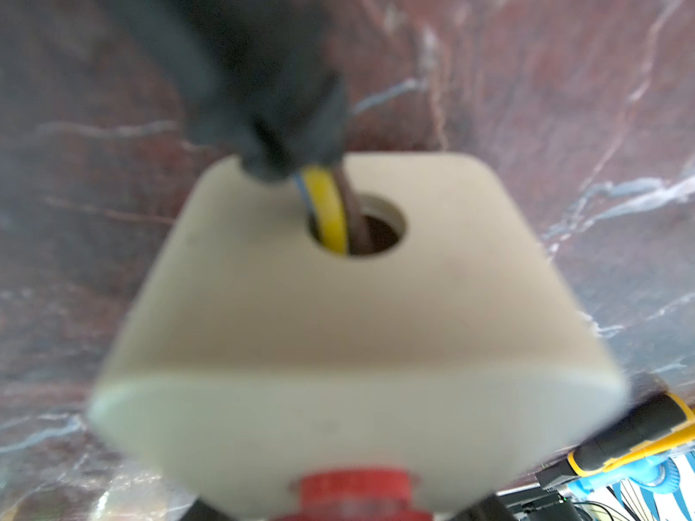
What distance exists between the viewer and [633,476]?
265 mm

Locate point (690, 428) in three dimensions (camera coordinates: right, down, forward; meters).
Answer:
(0.220, 0.101, 0.190)

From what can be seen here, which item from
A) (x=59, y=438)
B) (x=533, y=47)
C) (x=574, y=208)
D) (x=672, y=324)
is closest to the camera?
(x=533, y=47)

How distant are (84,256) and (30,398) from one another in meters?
0.047

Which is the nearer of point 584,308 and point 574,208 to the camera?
point 574,208

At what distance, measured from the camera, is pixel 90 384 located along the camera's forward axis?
0.064 metres

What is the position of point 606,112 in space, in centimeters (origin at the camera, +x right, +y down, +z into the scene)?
(3.9, -2.1, 4.4)

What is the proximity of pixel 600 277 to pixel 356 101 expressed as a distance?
0.254 ft

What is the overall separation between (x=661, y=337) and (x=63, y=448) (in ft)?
0.658

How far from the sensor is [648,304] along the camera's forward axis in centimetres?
9.1

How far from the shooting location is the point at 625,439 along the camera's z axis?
188mm

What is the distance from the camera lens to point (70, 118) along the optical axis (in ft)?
0.106

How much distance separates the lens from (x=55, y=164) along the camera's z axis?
0.035 meters

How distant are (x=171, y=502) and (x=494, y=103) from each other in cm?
18.3

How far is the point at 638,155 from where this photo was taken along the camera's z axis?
5.1 centimetres

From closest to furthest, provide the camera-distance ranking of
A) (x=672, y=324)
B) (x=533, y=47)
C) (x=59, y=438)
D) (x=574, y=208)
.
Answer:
1. (x=533, y=47)
2. (x=574, y=208)
3. (x=59, y=438)
4. (x=672, y=324)

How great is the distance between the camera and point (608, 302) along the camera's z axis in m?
0.085

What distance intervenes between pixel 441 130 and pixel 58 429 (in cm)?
11.0

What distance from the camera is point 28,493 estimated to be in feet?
0.318

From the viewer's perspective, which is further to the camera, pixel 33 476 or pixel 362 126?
pixel 33 476

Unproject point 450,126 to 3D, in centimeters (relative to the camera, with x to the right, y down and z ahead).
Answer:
(1.4, -1.8, 4.1)
